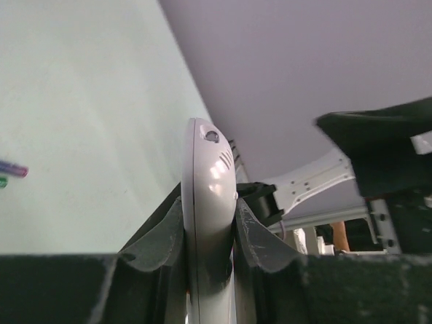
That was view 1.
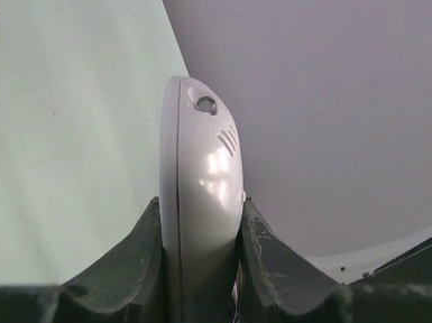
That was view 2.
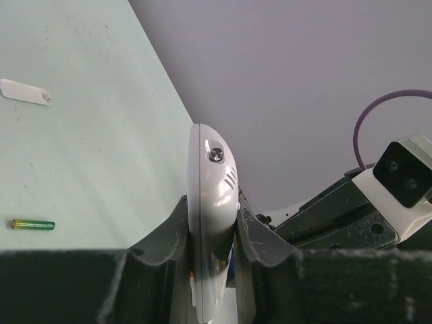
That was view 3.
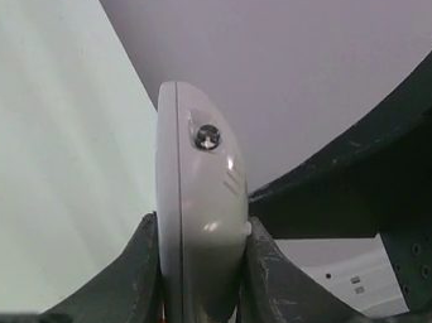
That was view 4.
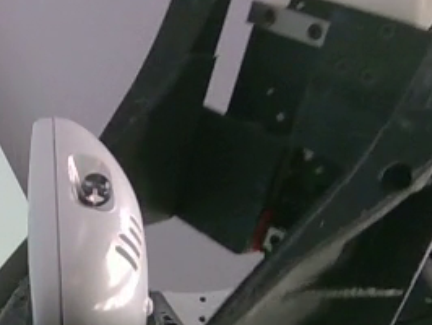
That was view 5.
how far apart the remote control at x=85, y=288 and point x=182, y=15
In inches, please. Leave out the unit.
6.7
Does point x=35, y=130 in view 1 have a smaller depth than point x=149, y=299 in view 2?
no
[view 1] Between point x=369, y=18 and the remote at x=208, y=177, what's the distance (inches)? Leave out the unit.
27.5
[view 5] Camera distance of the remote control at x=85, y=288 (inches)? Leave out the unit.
4.1
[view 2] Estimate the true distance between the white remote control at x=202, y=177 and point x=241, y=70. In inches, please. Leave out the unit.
29.5
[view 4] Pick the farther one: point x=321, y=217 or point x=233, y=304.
point x=321, y=217
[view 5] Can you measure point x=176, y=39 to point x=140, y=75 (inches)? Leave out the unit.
0.8
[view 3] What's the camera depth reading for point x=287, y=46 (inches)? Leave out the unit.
28.4
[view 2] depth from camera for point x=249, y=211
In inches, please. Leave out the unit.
5.4
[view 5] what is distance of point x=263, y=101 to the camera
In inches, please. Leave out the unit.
10.5
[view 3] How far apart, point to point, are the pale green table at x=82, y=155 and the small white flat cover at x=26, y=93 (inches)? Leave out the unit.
4.4
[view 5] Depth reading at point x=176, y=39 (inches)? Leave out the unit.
9.9
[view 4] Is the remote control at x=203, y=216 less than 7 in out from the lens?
yes
